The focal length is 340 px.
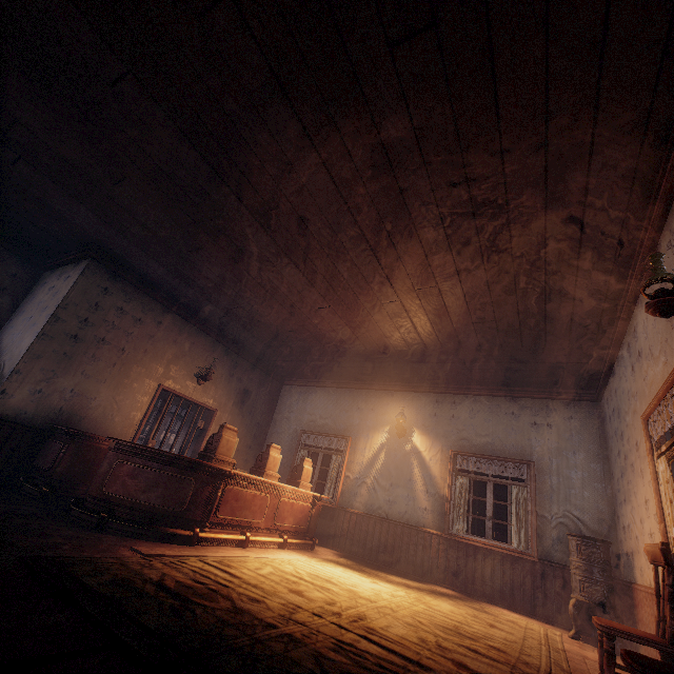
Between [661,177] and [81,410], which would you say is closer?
[661,177]

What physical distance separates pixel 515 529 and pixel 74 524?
677cm

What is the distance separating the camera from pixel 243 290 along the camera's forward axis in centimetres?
623

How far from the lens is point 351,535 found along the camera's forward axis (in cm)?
736

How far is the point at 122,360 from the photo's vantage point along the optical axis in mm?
6453

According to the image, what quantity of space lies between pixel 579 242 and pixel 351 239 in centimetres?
257

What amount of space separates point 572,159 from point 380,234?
1.99 meters

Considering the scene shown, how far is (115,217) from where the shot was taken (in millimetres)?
5160

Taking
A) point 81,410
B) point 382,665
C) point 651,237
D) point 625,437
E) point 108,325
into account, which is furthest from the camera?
point 108,325

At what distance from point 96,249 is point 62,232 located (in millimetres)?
568

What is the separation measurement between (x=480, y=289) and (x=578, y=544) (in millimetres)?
4111

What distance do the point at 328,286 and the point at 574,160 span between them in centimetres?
347

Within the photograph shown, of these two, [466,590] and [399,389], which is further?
[399,389]

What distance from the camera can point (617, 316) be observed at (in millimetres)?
4484

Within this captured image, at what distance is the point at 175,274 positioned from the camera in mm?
6289

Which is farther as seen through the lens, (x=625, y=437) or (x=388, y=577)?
(x=388, y=577)

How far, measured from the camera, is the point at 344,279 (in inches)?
206

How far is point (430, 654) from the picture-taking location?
8.50 ft

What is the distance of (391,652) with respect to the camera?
8.02 ft

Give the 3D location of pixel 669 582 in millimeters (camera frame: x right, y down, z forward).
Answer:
(2627, 1944, 2664)

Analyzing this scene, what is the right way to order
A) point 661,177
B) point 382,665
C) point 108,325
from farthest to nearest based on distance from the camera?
1. point 108,325
2. point 661,177
3. point 382,665

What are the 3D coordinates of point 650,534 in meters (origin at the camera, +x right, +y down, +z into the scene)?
(3.51, 2.21, 3.78)

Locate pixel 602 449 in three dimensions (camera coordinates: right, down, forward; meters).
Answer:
(4.84, 2.04, 6.13)
